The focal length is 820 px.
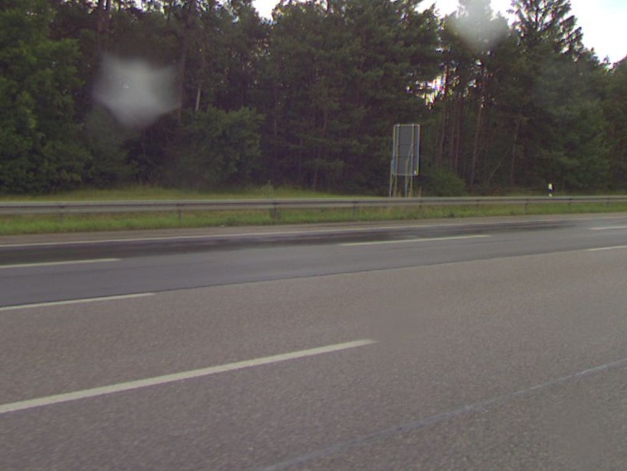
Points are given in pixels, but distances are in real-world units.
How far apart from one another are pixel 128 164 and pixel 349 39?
15.7 meters

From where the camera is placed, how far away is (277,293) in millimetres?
10436

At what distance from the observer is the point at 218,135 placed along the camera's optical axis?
4005 centimetres

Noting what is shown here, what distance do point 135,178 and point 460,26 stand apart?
25733 millimetres

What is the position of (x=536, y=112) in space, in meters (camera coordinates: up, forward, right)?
(8.82, 62.19, 16.25)

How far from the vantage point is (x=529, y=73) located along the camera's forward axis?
6355cm

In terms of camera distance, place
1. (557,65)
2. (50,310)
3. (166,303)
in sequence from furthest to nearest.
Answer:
(557,65)
(166,303)
(50,310)

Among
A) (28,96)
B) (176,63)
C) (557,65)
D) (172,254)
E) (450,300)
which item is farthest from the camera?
(557,65)

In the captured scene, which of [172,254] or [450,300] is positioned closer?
[450,300]

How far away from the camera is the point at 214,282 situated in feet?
37.7

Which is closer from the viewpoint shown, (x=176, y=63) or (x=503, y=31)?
(x=176, y=63)

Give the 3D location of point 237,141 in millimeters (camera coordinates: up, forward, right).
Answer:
(4513, 40498, -3798)

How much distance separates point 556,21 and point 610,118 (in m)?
9.08

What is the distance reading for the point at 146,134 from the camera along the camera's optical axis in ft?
143

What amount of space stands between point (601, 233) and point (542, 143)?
40.8 m

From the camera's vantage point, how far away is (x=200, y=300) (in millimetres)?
9883

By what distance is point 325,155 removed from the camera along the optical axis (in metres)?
44.2

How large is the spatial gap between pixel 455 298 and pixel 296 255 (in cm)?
567

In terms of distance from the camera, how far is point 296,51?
45644 mm

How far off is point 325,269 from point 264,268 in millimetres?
962

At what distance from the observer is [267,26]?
5726 cm

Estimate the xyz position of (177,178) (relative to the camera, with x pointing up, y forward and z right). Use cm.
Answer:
(277, 4130, -696)

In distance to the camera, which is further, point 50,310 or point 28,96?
point 28,96
